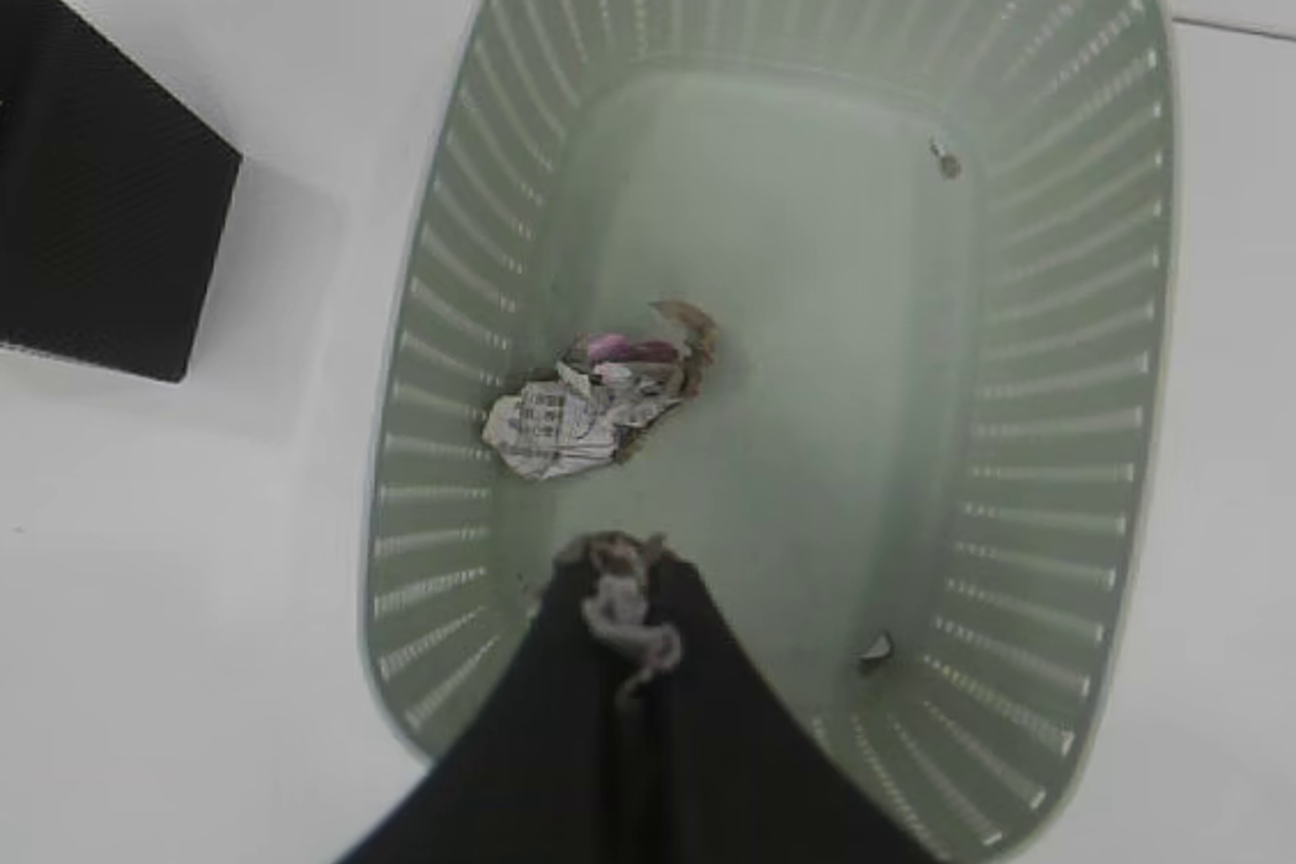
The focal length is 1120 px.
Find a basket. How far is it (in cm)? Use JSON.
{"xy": [1037, 428], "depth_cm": 27.8}
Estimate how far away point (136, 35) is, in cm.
34.4
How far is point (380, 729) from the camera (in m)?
0.312
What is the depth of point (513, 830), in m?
0.072
